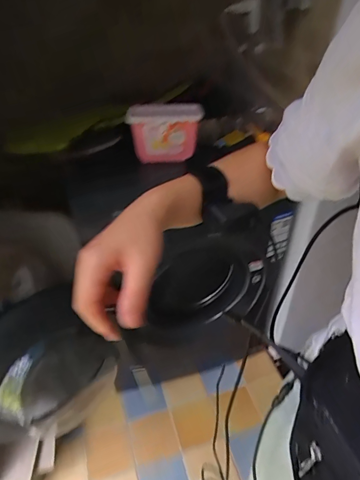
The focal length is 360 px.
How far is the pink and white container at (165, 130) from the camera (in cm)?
88.4
